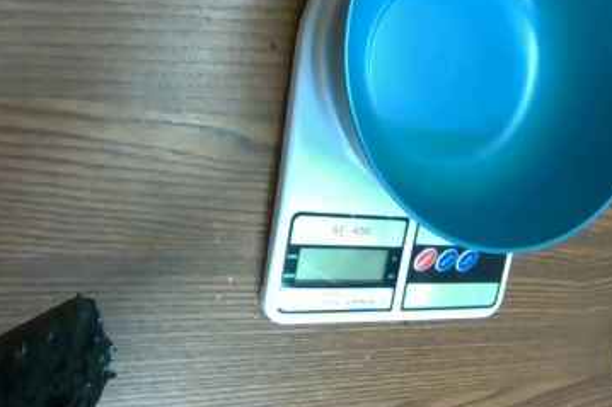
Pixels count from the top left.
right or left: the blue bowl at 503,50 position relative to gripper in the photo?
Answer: Right.
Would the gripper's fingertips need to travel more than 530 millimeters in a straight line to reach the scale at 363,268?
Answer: No.
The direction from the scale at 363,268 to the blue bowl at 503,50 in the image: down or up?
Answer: Up.
